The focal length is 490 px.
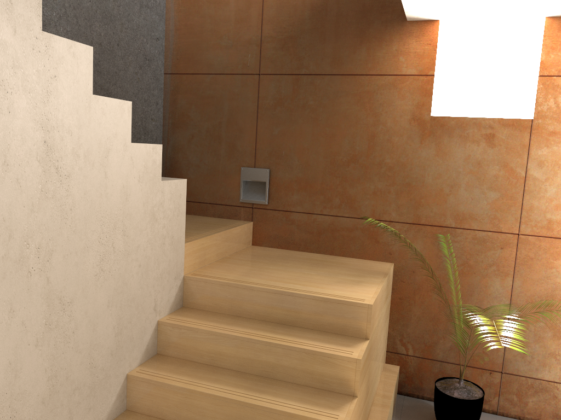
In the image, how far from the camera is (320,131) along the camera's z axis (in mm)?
3395

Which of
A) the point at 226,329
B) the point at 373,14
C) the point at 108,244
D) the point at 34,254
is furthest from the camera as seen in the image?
the point at 373,14

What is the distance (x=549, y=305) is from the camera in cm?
303

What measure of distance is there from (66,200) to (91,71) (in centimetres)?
51

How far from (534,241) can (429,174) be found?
0.76m

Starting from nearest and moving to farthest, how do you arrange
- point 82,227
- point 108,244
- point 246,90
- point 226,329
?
point 82,227 < point 108,244 < point 226,329 < point 246,90

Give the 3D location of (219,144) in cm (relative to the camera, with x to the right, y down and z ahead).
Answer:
(-46, -50, 366)

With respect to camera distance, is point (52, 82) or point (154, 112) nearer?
point (52, 82)

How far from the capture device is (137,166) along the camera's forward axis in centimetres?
221

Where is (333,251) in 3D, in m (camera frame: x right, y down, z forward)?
(0.38, 0.30, 3.45)

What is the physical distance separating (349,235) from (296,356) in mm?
1308

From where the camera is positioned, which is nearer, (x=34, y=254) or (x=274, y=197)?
(x=34, y=254)

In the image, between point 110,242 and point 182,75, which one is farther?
point 182,75

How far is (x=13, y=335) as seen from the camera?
165 cm

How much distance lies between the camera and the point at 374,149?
3.29 metres

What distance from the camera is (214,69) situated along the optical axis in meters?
3.61

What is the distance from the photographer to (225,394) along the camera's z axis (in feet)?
7.06

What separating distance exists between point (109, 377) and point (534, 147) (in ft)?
8.87

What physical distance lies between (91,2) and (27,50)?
1.58 metres

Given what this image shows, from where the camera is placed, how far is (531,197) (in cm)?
301

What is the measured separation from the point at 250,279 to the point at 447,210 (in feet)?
4.57

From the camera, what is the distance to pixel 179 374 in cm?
231

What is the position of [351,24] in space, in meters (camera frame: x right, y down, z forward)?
(0.48, -1.25, 3.25)
